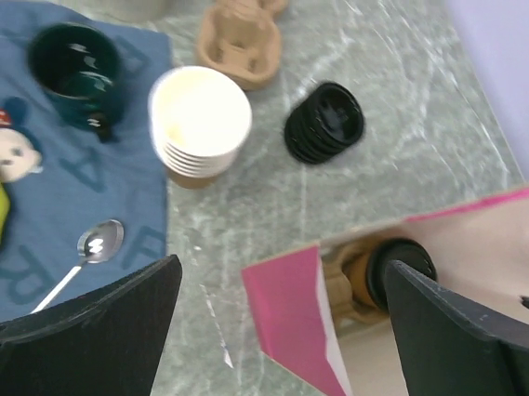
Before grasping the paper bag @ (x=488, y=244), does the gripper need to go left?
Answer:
no
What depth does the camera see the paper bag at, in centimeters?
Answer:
Looks like 35.5 centimeters.
